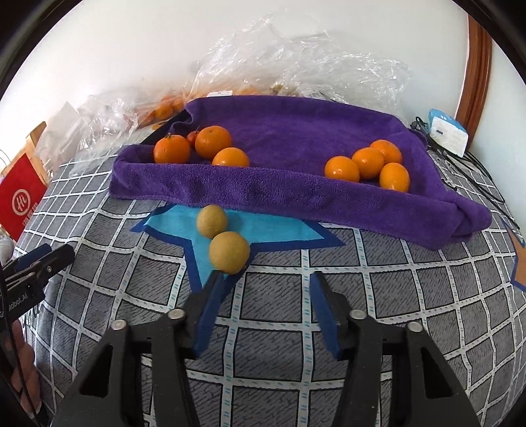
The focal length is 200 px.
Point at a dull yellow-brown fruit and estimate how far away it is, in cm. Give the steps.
Pixel: (229, 251)
Opposite edges: (210, 243), (246, 261)
Apparent size = sqrt((246 - 210)^2 + (261 - 243)^2) = 40 px
Real size ≈ 2.5 cm
Depth = focal length * real size / apparent size = 200 * 2.5 / 40 = 12.5 cm
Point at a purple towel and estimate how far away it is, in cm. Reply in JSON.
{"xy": [289, 138], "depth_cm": 23.5}
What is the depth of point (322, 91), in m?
0.285
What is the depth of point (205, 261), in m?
0.136
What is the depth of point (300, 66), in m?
0.305
